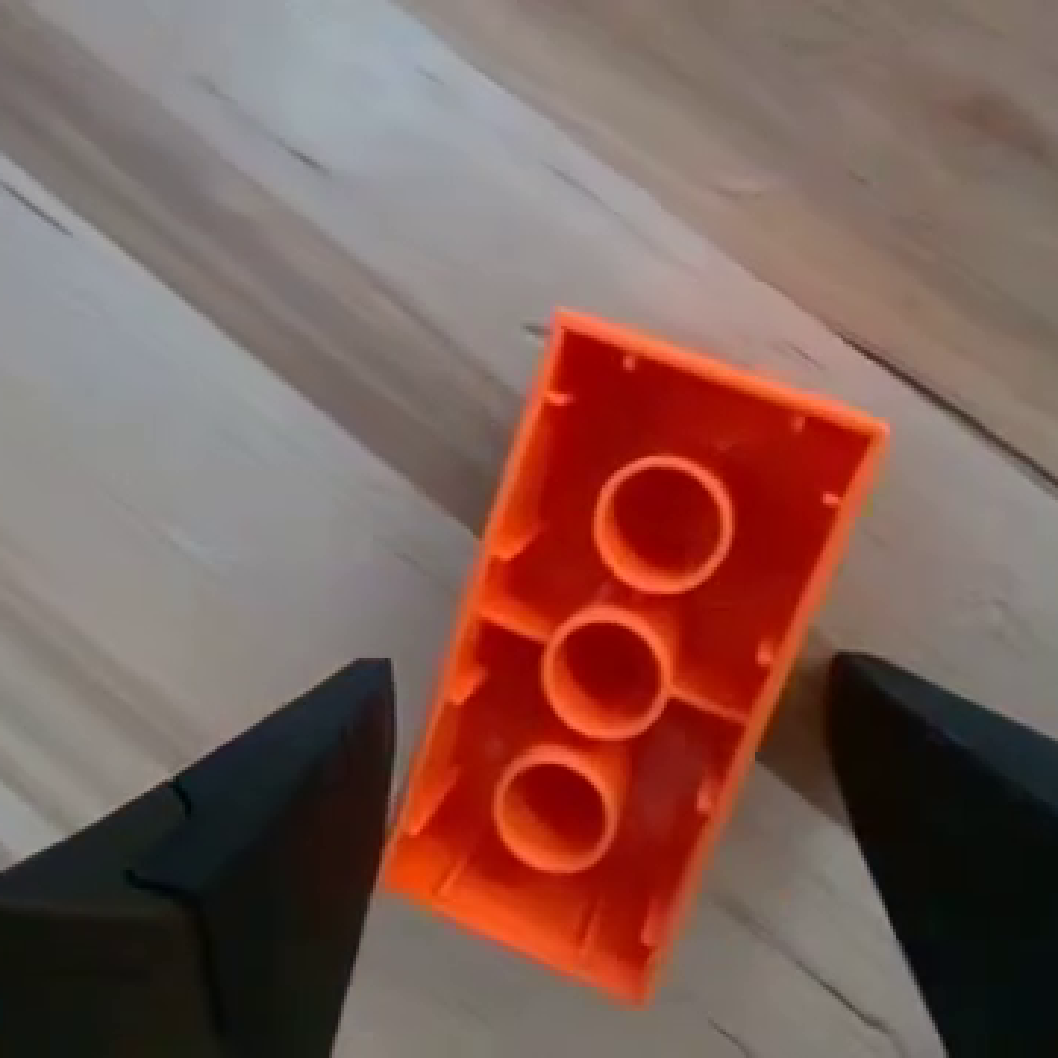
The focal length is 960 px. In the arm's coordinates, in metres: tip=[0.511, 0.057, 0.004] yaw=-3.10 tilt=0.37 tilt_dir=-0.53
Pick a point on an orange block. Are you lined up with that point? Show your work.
Orange block: pixel (686, 483)
Where the gripper would land: (631, 693)
Error right in the image ≈ 0.008 m
Error up in the image ≈ 0.026 m
Image right, in the arm's axes = (cos(yaw), sin(yaw)) = (cos(-3.10), sin(-3.10)) = (-0.999, -0.042)
Image up, in the arm's axes = (-sin(yaw), cos(yaw)) = (0.042, -0.999)
Move = error right × image right + error up × image up = 0.008 × (-0.999, -0.042) + 0.026 × (0.042, -0.999) = (-0.007, -0.026) m
New position = tip + move = (0.511, 0.057) + (-0.007, -0.026) = (0.504, 0.031) m
Distance to move = √((-0.007)² + (-0.026)²) = 0.027 m
Lined up (within 0.02 m)? 0.027 ≥ 0.02, so no
